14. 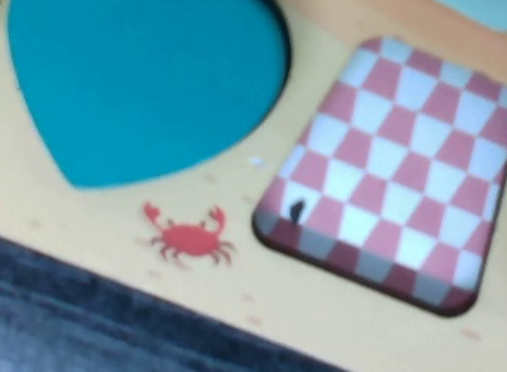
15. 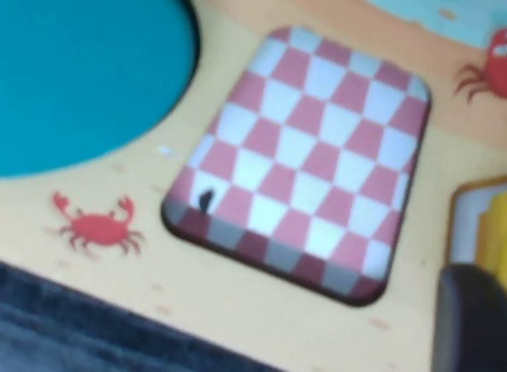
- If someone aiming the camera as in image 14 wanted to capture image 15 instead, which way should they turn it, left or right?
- Right
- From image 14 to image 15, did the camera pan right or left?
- Right
